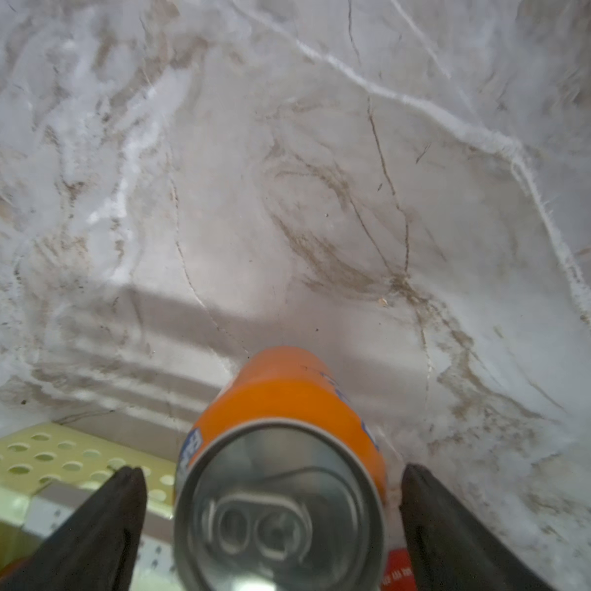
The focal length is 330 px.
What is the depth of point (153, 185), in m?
0.207
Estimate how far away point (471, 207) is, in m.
0.196
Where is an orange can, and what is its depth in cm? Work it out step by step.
Location: (281, 464)
Opposite edges: (177, 468), (384, 468)
Apparent span = 384 - 177 = 207 px
Actual span: about 5.5 cm
Distance from the camera = focal length * actual span / apparent span = 330 * 5.5 / 207 = 8.8 cm
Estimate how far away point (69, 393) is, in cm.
20.4
